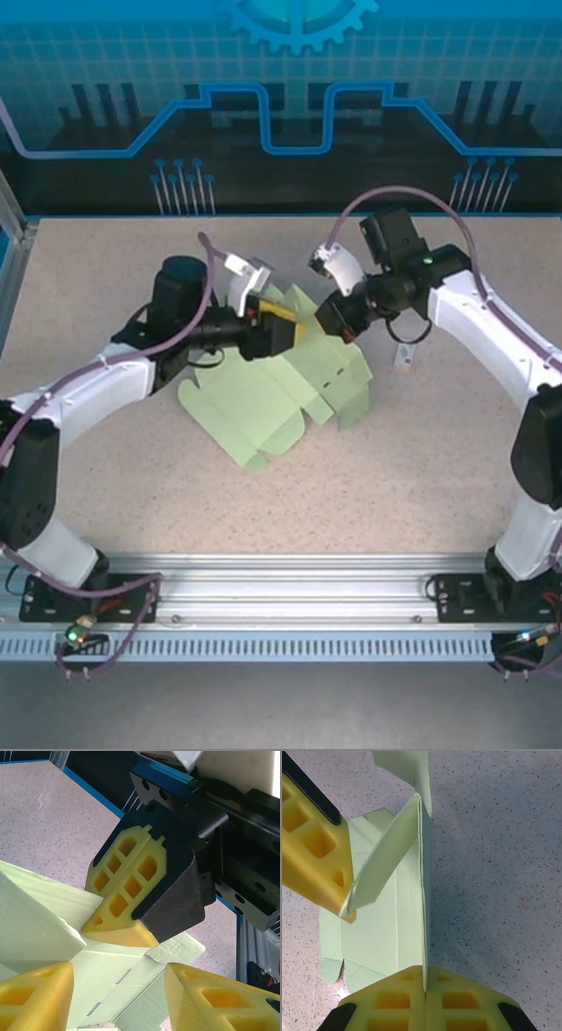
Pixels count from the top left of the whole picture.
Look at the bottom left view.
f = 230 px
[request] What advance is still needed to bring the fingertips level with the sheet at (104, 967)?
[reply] ~2.0 in
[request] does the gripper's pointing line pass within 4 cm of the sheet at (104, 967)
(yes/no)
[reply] no
